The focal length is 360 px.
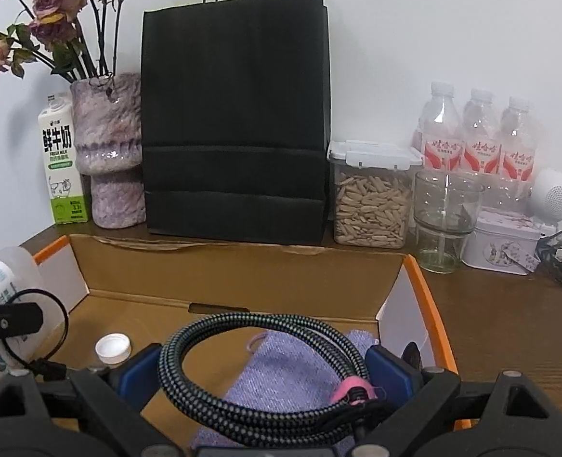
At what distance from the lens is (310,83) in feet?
1.301

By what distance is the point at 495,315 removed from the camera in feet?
1.046

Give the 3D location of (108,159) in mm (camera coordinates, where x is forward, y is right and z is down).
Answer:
(477, -251, -106)

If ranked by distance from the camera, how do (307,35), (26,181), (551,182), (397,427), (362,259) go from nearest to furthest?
(397,427) < (362,259) < (307,35) < (551,182) < (26,181)

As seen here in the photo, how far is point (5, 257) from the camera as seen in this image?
17.6cm

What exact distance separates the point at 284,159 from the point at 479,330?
11.61 inches

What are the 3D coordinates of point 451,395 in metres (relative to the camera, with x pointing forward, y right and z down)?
(0.074, 0.043, 0.040)

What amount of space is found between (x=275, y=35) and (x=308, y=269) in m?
0.282

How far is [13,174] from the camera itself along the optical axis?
26.88 inches

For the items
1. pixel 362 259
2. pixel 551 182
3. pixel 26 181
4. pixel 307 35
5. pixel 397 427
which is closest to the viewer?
pixel 397 427

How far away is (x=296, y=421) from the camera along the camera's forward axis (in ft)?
0.320

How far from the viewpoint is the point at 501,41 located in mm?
413

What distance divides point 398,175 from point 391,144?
11.1 cm

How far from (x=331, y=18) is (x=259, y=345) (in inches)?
17.98

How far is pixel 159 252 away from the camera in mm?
317

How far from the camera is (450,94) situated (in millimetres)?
432

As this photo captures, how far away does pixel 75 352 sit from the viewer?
0.858 feet

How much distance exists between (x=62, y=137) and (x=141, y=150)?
161 millimetres

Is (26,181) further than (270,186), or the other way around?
(26,181)

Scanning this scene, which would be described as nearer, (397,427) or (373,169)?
(397,427)

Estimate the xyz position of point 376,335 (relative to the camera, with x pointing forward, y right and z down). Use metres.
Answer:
(0.289, 0.083, 0.090)

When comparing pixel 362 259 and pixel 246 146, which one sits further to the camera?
pixel 246 146

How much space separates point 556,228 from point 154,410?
1.949 feet
